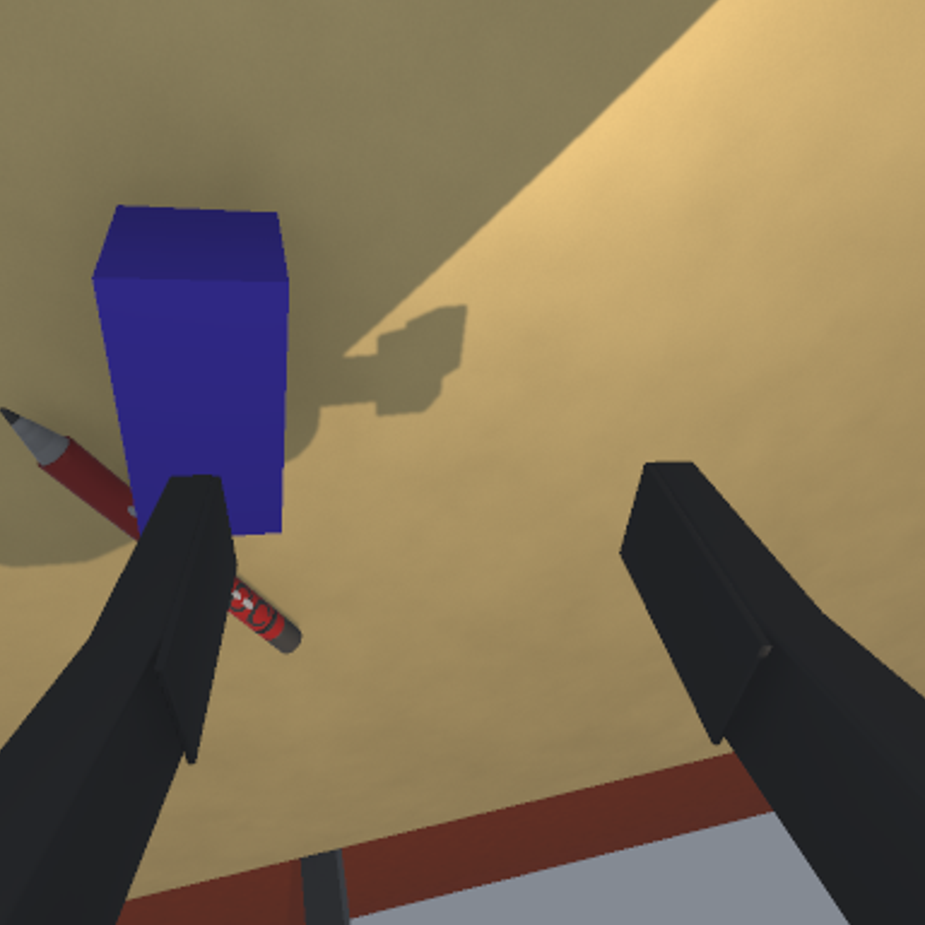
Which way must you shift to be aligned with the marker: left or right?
Left
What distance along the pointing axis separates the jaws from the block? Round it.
4cm
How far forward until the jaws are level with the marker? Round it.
7cm
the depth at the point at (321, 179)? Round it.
14cm
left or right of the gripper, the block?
Left
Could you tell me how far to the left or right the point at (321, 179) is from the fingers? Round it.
2cm to the left
